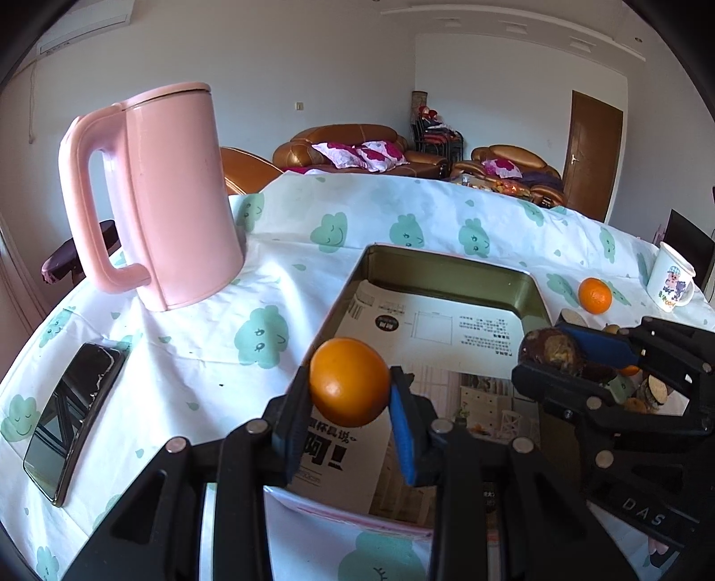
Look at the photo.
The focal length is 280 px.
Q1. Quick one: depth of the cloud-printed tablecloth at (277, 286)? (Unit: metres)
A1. 0.249 metres or so.

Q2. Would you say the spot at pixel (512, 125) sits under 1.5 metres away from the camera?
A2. nope

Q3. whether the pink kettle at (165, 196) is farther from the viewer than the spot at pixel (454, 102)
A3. nope

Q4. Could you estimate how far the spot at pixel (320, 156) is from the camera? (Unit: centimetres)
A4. I'd say 216.5 centimetres.

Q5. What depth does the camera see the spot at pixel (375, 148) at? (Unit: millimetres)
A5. It's 2557 millimetres away.

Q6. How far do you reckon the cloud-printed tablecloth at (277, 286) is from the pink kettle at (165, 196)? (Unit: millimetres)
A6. Just about 136 millimetres.

